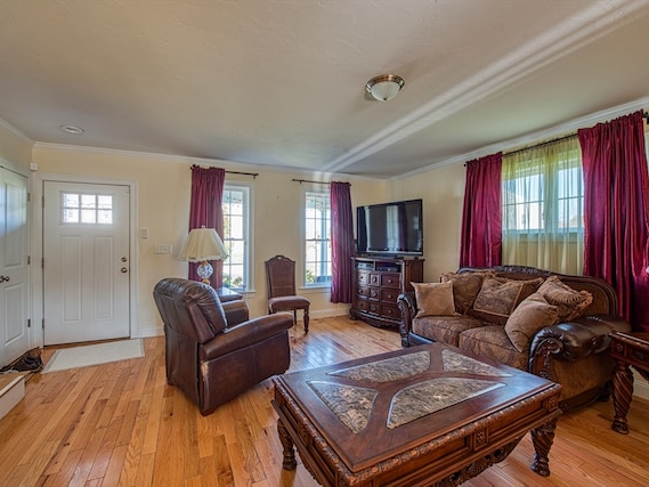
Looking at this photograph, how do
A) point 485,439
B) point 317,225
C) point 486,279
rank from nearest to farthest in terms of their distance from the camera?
point 485,439 < point 486,279 < point 317,225

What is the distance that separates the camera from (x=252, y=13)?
152 centimetres

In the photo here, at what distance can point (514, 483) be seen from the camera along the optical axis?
161 cm

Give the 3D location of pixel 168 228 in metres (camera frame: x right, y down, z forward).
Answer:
(-2.11, -0.20, 4.00)

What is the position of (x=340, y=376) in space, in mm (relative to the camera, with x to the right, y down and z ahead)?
(83, 735, 1673)

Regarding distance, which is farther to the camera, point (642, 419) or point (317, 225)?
point (317, 225)

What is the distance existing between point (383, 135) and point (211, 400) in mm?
2983

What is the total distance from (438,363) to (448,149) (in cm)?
289

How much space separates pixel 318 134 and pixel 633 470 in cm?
334

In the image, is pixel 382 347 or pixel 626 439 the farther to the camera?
pixel 382 347

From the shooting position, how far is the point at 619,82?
2263 millimetres

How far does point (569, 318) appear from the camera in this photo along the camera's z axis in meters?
2.34

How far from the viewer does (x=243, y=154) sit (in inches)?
156

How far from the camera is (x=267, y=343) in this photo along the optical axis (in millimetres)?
2512

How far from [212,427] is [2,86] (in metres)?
2.92

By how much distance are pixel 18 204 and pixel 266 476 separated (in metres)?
3.69

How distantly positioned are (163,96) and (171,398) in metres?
2.42

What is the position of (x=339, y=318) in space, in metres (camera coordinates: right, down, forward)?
(0.23, 1.24, 4.98)

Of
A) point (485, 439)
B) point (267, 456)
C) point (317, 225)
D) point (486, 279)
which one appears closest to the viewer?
point (485, 439)

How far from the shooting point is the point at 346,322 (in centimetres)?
478

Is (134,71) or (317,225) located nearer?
(134,71)

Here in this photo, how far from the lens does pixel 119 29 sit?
1.61 meters

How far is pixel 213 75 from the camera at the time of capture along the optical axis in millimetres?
2091
